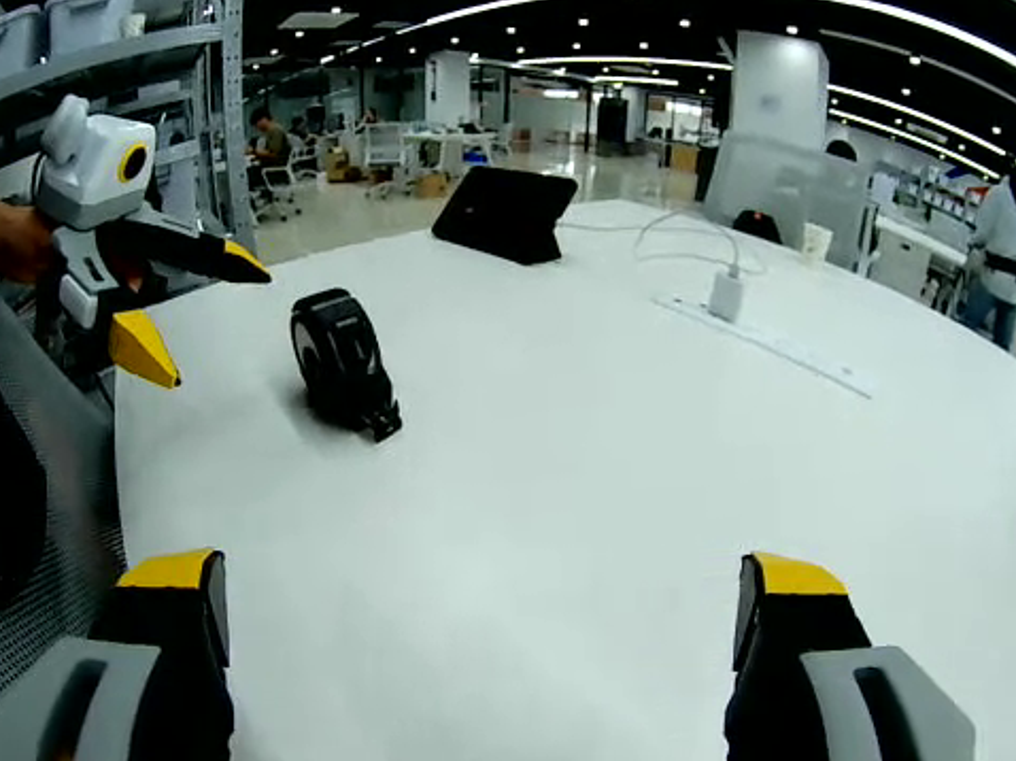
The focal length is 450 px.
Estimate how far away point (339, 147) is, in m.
4.70
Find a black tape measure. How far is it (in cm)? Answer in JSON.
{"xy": [339, 358], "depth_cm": 29.1}
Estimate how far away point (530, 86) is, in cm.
490.6
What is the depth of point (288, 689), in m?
0.14
